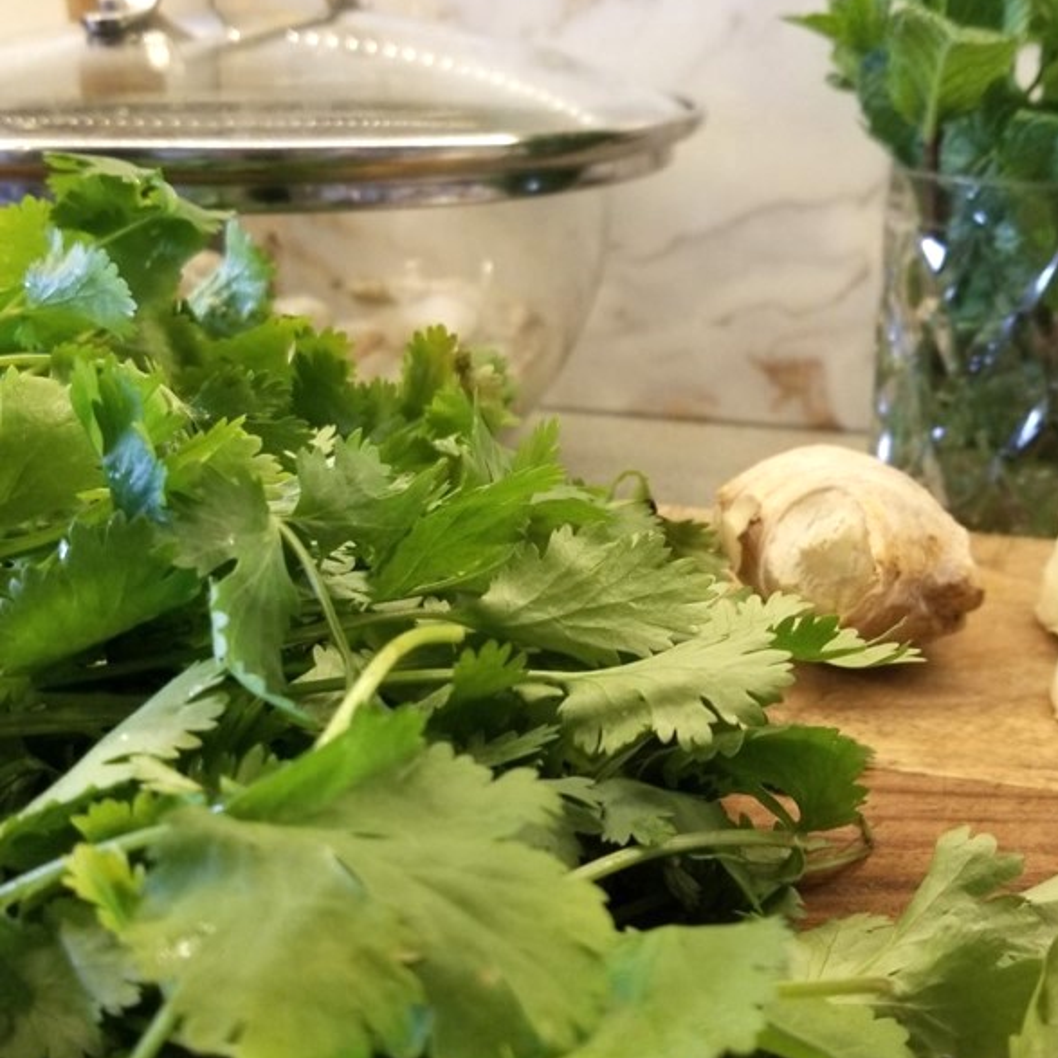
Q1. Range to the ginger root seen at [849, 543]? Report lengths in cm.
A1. around 45.8 centimetres

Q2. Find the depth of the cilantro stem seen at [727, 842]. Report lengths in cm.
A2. around 35.4 centimetres

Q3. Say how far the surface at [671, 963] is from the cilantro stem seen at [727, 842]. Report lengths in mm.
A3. around 58 millimetres

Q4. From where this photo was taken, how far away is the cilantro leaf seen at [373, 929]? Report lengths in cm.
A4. around 28.5 centimetres

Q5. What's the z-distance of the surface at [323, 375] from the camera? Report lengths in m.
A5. around 0.421 metres

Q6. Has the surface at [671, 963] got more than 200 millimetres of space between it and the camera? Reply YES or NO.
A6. YES

